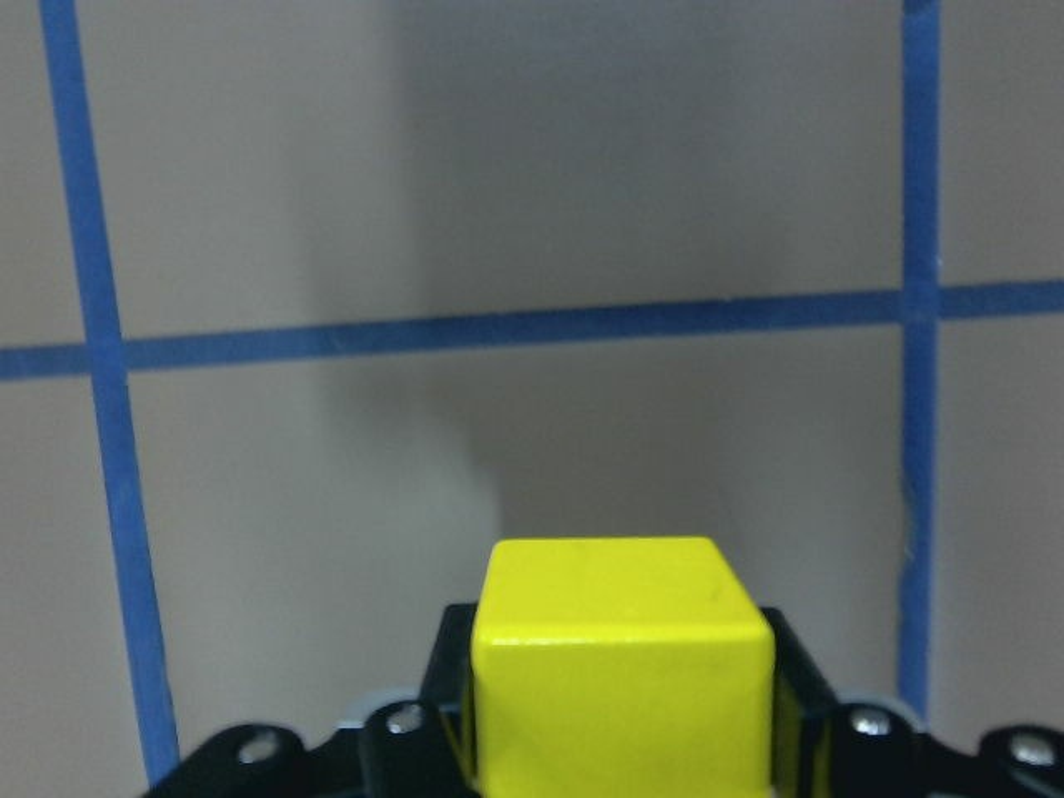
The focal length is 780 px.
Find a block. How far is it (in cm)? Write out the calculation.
Pixel: (622, 649)
Endpoints: (472, 667), (772, 667)
Size in pixels = 772 - 472 = 300 px
Real size ≈ 5.0 cm
Depth = focal length × real size / size in pixels = 780 × 5.0 / 300 = 13.0 cm
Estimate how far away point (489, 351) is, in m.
0.23
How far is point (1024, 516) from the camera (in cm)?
23.7
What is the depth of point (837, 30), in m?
0.21
